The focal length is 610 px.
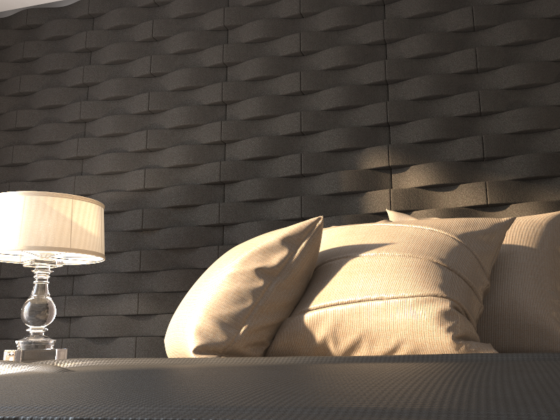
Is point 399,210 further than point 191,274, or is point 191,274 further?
point 191,274

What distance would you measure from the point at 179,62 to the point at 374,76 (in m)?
1.03

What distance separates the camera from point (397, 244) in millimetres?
1555

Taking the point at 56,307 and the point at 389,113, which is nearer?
the point at 389,113

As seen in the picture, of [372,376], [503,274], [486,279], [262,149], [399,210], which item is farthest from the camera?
[262,149]

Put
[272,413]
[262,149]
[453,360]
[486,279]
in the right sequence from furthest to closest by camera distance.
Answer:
[262,149] → [486,279] → [453,360] → [272,413]

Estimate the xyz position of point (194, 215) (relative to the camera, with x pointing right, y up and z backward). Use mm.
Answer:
(-398, -27, -2905)

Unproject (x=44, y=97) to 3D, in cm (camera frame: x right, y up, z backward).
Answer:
(-124, 60, -332)

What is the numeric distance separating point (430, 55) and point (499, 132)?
469 mm

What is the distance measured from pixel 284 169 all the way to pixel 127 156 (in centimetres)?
84

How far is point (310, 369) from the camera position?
3.31 ft

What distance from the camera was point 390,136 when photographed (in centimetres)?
265

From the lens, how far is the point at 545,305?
1.62m

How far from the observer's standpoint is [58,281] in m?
3.10

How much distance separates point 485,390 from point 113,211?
2610 mm

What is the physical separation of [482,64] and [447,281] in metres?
1.42

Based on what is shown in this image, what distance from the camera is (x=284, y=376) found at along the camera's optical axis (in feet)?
2.91

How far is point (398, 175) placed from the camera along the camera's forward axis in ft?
8.53

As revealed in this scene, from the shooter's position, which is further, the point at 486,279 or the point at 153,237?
the point at 153,237

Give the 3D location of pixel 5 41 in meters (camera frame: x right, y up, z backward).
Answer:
(-1.52, 0.94, -3.51)

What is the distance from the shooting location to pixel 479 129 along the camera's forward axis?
2513mm

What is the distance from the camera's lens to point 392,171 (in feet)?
8.58

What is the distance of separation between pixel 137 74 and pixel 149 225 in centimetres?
80
